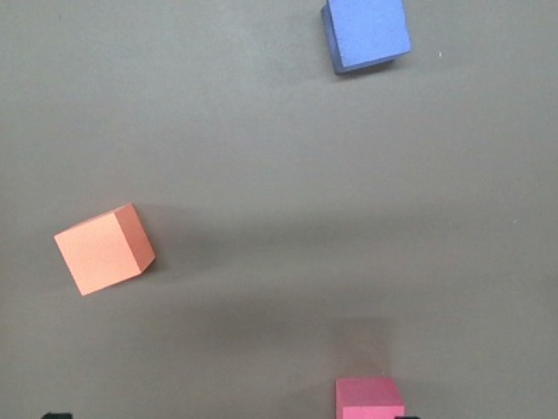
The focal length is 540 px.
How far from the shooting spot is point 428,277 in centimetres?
54.7

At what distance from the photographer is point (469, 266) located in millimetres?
546

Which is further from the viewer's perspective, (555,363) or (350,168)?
(555,363)

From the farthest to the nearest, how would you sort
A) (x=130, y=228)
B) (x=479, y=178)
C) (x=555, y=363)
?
(x=555, y=363) → (x=479, y=178) → (x=130, y=228)

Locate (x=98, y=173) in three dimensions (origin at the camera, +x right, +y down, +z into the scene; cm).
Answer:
(-17.6, -3.5, 52.4)

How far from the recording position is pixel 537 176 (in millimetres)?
532

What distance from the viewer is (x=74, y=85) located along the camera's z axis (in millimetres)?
510

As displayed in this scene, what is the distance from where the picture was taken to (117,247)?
18.63 inches

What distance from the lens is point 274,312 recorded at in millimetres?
551

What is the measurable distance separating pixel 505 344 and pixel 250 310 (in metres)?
0.27

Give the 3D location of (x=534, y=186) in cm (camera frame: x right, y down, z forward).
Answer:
(25.1, -2.2, 53.3)

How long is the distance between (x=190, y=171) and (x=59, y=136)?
130mm

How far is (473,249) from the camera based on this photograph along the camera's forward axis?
0.54 m

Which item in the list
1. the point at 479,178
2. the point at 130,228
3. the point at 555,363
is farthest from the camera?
the point at 555,363

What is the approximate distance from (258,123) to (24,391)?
37.6cm

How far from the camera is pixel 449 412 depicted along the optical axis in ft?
1.88

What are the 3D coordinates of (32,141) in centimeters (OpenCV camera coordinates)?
(-23.8, -6.5, 51.8)

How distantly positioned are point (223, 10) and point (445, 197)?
0.28m

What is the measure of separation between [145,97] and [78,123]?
70mm

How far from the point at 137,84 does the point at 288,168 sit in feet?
0.54

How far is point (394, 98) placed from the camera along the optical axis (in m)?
0.52

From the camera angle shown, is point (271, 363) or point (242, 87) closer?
point (242, 87)
